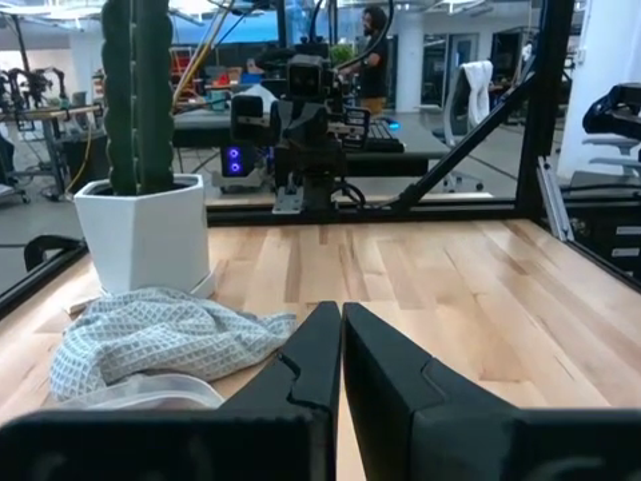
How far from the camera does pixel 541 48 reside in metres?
0.704

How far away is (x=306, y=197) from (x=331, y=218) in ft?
0.189

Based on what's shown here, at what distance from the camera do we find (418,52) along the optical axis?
13.164 feet

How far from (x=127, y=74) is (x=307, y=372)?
1.353 ft

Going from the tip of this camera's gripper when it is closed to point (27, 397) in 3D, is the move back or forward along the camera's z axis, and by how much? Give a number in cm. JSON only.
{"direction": "forward", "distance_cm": 23.1}

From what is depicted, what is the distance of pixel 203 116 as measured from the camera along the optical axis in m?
1.120

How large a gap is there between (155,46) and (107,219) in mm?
171

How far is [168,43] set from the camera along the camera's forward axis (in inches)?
16.06

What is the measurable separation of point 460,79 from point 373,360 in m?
3.620

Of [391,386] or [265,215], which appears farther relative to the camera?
[265,215]

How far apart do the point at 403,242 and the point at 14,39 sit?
15.521 feet

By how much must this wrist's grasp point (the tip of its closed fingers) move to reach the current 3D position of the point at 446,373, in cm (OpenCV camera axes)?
(1.5, 0.1, -4.1)

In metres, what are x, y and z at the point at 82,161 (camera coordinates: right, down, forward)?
(-1.879, -0.626, 3.310)

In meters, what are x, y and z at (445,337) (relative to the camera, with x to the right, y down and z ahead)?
(0.121, 0.094, 0.426)

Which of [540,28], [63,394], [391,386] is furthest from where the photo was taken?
[540,28]

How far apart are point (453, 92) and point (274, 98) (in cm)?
312.7

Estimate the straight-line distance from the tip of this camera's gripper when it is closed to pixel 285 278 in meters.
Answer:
0.449

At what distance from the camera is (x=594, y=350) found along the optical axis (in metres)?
0.402

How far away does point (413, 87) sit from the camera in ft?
13.438

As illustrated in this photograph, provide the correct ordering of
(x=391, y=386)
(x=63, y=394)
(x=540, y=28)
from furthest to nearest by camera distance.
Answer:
(x=540, y=28), (x=63, y=394), (x=391, y=386)

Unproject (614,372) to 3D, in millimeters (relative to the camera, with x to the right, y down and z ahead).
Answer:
(245, 110, 368)

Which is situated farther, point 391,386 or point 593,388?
point 593,388

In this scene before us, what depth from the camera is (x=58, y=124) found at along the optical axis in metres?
3.368

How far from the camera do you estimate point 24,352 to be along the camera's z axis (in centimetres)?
39.9

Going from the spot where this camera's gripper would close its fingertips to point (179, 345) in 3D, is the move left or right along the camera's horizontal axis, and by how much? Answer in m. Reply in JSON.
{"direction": "left", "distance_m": 0.121}

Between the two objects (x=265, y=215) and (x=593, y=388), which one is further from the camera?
(x=265, y=215)

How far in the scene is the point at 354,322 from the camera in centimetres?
9.1
